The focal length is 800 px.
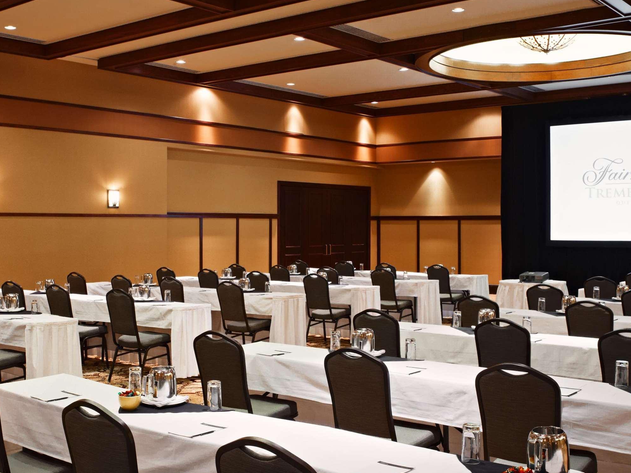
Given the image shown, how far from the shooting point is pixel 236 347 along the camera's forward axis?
475 cm

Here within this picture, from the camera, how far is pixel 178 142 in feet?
46.4

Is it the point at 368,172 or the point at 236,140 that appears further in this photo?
the point at 368,172

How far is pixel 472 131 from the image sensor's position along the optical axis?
56.5ft

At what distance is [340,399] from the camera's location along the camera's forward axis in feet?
14.7

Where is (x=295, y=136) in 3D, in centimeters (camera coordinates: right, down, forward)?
(-44, -203, 1650)

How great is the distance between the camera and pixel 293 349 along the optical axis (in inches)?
230

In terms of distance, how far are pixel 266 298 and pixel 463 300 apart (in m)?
2.63

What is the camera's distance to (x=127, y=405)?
3.84 metres

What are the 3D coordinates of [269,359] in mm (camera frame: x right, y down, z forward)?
(-327, 864, 5526)

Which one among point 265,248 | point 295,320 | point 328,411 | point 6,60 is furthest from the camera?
point 265,248

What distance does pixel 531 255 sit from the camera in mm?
15646

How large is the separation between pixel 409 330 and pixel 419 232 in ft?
40.7

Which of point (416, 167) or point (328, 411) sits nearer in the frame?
point (328, 411)

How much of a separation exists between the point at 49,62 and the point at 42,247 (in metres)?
2.83

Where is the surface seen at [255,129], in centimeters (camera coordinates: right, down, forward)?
(-118, -207, 1562)

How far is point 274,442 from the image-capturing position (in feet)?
9.37

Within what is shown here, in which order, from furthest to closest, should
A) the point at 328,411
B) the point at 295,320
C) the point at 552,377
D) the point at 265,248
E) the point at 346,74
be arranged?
the point at 265,248 → the point at 346,74 → the point at 295,320 → the point at 328,411 → the point at 552,377

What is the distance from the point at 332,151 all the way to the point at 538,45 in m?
6.00

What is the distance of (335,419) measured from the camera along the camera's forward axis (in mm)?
4474

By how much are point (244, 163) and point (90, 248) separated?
457 centimetres

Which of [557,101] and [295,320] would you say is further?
[557,101]

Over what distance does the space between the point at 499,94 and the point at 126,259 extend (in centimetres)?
783
